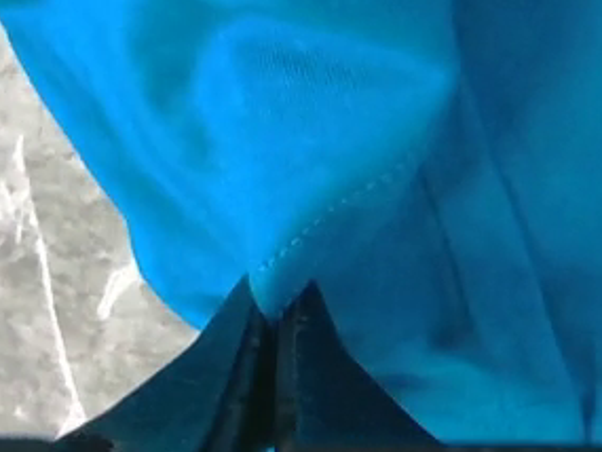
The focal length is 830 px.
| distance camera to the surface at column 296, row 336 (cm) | 10.9 |
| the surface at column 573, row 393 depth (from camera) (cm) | 15.1 |
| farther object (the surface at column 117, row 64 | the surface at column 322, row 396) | surface at column 117, row 64 |
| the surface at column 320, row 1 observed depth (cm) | 9.5 |
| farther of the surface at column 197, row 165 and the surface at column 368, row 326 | surface at column 368, row 326 |
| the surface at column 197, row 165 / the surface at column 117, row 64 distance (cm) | 2.0 |
